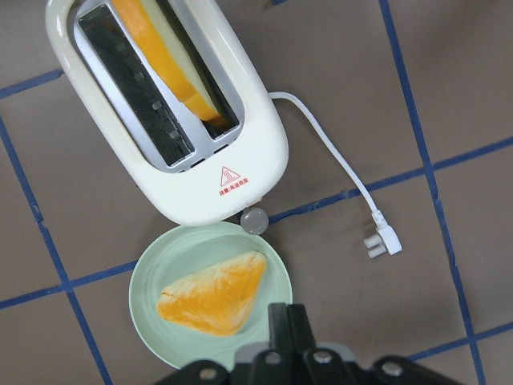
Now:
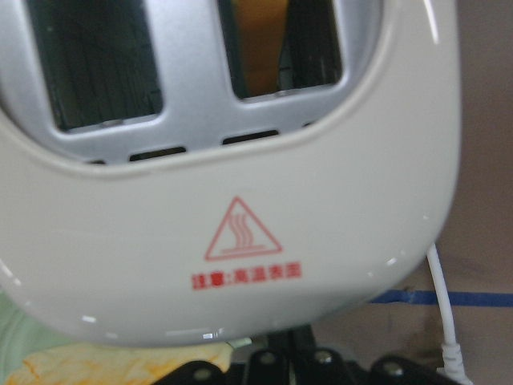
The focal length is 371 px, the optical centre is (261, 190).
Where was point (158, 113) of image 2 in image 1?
[193, 151]
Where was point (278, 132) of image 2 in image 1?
[228, 144]
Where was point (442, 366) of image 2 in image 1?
[375, 224]
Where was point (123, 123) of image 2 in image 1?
[185, 158]
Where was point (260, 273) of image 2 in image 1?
[237, 184]
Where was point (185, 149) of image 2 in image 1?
[204, 158]
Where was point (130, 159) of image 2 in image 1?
[191, 167]
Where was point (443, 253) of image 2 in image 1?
[354, 165]
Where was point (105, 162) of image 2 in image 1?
[184, 170]
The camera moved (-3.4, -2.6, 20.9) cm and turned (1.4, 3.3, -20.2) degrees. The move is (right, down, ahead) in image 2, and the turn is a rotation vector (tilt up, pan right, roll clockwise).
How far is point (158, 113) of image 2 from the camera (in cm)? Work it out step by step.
In image 1: (193, 151)
Lens distortion: small
Corrected for the turn = (193, 151) rotated by (-1.4, -3.3, 20.2) degrees = (188, 135)
Shift in x = 188 - 158 = 30 px
Pixels from centre = 188 - 261 = -73 px
Depth = (focal length · move right - pixels from centre · move ahead) / shift = (371 · (-3.4) - (-73) · 20.9) / 30 = (-1261.4 - (-1525.7)) / 30 = 264.3 / 30 = 8.8 cm
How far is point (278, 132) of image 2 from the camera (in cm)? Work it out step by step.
In image 1: (228, 144)
Lens distortion: small
Corrected for the turn = (228, 144) rotated by (-1.4, -3.3, 20.2) degrees = (223, 140)
Shift in x = 223 - 278 = -55 px
Pixels from centre = 223 - 261 = -38 px
Depth = (focal length · move right - pixels from centre · move ahead) / shift = (371 · (-3.4) - (-38) · 20.9) / (-55) = (-1261.4 - (-794.2)) / (-55) = -467.2 / (-55) = 8.5 cm
